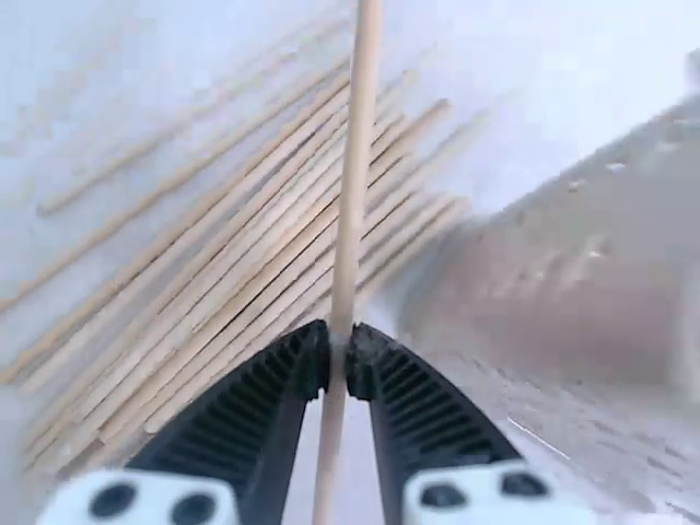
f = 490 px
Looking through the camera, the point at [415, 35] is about 0.225 m away.
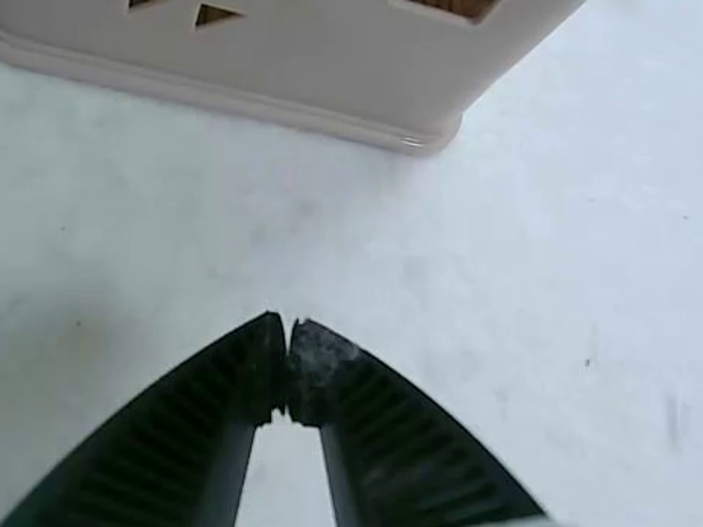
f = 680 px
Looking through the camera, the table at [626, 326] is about 0.227 m away.
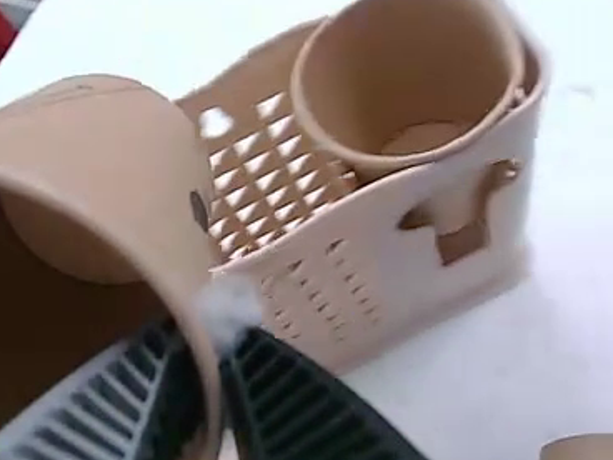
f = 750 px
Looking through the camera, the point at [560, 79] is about 0.417 m away.
